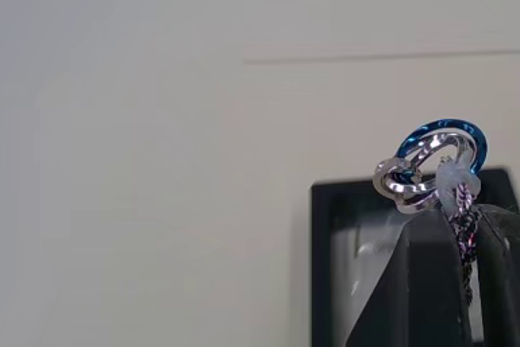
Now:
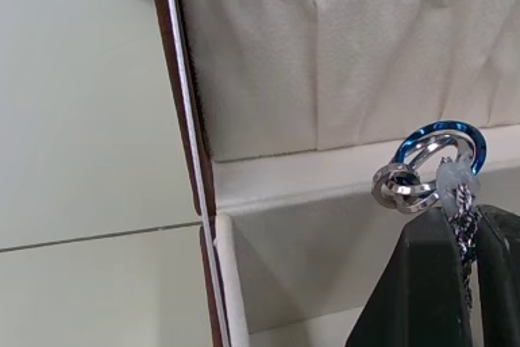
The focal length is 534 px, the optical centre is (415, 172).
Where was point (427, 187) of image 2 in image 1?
moved
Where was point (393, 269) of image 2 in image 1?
on the gripper
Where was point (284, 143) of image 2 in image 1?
out of view
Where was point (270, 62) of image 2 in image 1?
out of view
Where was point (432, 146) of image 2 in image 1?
moved
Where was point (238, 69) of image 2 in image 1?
out of view
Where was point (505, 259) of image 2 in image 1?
on the gripper
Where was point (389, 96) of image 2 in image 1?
out of view
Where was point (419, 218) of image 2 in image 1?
on the gripper
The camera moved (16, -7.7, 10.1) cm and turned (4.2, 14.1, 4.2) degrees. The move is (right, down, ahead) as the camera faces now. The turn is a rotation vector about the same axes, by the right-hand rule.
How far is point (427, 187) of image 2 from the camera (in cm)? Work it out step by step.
In image 1: it moved, so can't triangulate
Depth ≈ 11.0 cm
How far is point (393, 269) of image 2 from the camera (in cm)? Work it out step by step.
In image 1: it moves with the camera, so can't triangulate
Depth ≈ 8.0 cm
